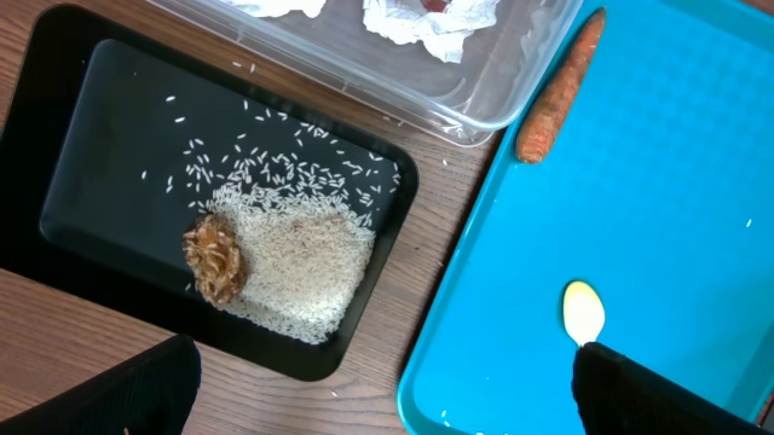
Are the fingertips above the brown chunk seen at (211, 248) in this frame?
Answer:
No
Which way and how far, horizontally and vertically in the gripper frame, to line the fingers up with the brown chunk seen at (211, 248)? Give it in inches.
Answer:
Left: 5.2 inches, then down: 3.0 inches
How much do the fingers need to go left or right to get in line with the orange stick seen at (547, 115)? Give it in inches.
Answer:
Right: 4.5 inches
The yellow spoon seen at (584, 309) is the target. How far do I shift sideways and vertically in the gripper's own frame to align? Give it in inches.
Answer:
Right: 6.5 inches, then down: 5.6 inches
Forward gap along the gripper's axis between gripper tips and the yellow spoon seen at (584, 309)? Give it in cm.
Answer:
19.1 centimetres
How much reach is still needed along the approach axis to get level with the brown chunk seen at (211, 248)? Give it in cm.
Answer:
18.1 centimetres
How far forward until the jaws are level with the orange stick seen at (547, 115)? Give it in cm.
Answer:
21.4 centimetres
